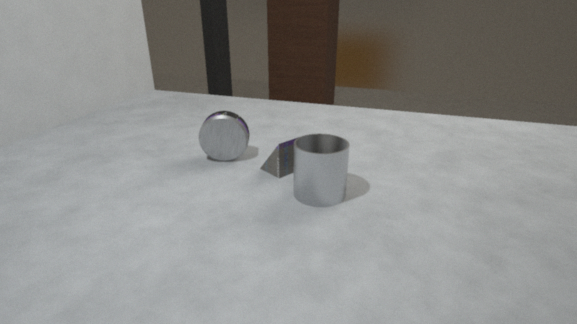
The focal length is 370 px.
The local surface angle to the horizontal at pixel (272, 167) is 90 degrees.
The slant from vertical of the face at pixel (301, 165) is 0 degrees.
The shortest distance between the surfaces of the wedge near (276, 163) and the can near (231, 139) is 0.044 metres.
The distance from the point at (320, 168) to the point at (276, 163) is 0.116 metres.
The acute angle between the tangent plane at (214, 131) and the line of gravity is 0 degrees.
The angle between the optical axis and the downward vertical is 65 degrees.
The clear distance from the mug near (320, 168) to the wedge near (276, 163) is 0.011 metres.
